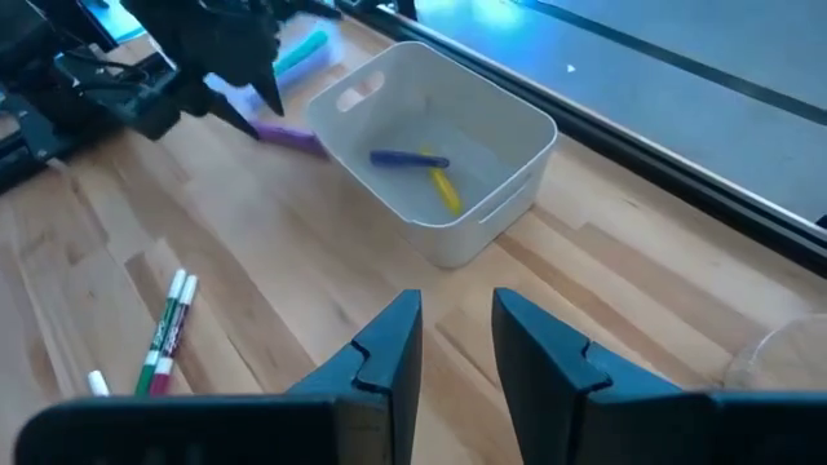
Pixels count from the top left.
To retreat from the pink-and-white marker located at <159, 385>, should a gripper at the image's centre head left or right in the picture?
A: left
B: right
B
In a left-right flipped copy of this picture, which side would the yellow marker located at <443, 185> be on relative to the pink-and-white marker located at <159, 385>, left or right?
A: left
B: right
A
